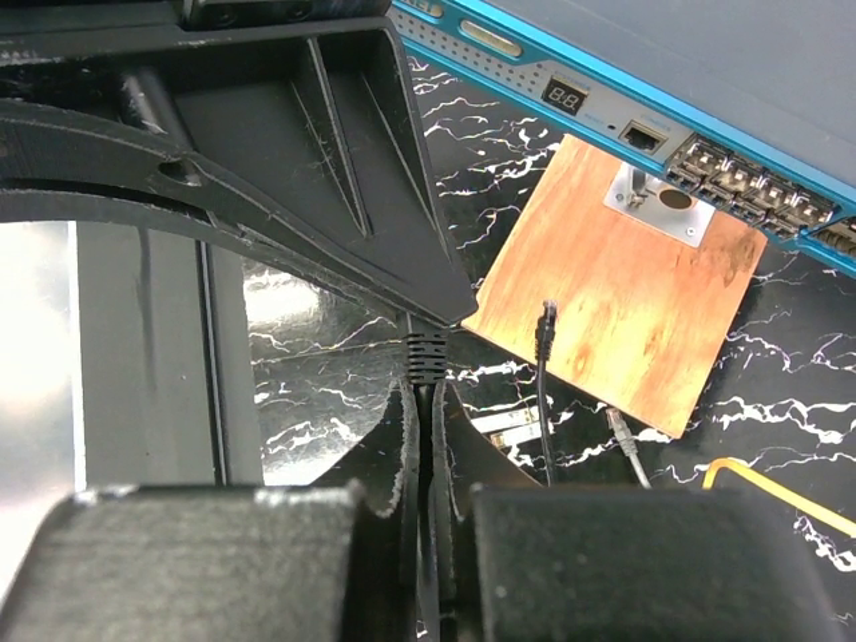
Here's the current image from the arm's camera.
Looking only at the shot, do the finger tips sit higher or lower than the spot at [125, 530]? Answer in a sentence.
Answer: In the shot, the finger tips appear higher than the spot at [125, 530].
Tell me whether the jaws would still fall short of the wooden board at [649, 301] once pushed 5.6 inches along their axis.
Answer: Yes.
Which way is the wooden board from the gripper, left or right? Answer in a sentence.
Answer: It's right for the wooden board.
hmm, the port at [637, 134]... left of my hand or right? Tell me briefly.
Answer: Hmm, right.
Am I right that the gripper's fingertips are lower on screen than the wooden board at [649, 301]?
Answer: Yes.
